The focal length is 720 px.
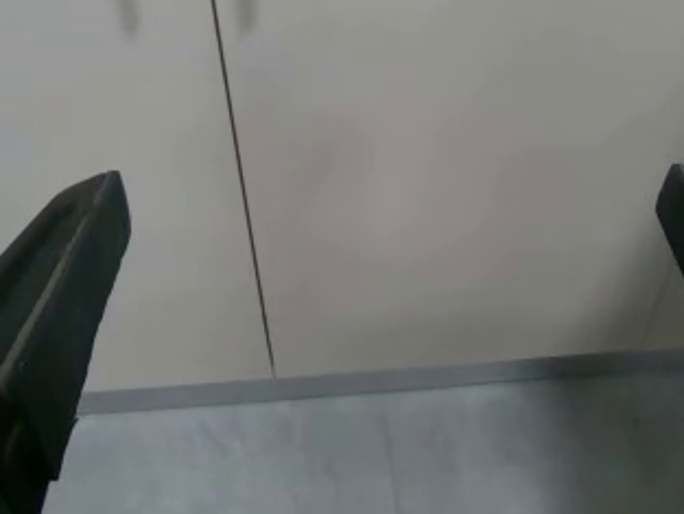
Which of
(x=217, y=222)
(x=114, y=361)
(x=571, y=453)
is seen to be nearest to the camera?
(x=217, y=222)

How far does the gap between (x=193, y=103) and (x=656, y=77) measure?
1.153 ft

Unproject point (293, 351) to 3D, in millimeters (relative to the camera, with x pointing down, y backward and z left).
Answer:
(91, -714, 48)

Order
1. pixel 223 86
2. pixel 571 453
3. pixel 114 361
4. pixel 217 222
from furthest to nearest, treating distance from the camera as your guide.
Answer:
pixel 571 453 → pixel 114 361 → pixel 217 222 → pixel 223 86

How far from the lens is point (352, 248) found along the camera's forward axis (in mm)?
627

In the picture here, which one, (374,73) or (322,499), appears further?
(322,499)

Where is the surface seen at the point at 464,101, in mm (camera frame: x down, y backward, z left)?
(-118, -537, -92)

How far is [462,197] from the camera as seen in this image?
1.975 ft

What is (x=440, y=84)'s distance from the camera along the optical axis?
0.52m

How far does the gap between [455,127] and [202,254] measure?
236mm

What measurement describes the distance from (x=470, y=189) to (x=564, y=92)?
0.354 feet

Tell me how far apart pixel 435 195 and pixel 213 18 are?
9.22 inches

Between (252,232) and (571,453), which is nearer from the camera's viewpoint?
(252,232)

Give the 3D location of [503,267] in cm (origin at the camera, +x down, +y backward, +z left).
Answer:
(0.9, -66.5, -14.9)

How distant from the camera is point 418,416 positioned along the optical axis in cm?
83.7

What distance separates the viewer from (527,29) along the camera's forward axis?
1.643ft

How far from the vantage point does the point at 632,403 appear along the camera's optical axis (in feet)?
2.75

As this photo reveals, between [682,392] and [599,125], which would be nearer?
[599,125]

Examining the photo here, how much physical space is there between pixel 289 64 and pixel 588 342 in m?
0.45

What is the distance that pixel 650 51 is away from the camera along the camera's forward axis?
526 millimetres

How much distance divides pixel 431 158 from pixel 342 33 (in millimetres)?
132

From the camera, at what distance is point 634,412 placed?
83.0 cm

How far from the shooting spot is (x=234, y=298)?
2.137ft
